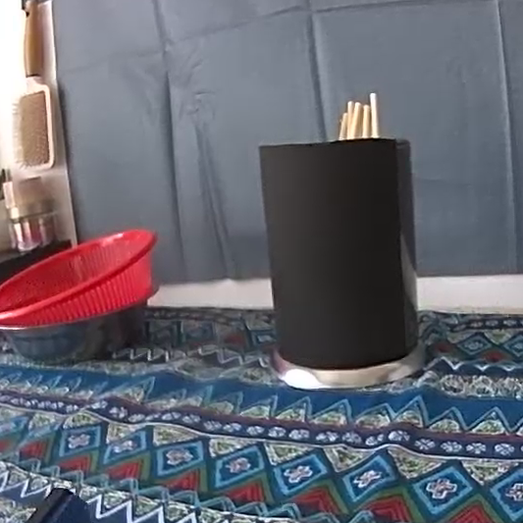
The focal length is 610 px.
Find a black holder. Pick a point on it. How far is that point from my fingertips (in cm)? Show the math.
Where the fingertips would meet: at (330, 489), depth ≈ 12.9 cm
Black holder: at (339, 199), depth ≈ 38.2 cm
Forward = object depth - fingertip depth = 38.2 - 12.9 = 25.3 cm
Right of the fingertips ≈ 0.8 cm
Down from the fingertips ≈ -11.6 cm
Distance = √(forward² + right² + down²) = √(25.3² + 0.8² + (-11.6)²) = 27.8 cm
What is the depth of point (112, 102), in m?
0.728
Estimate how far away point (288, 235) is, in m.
0.403
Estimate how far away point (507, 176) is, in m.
0.613
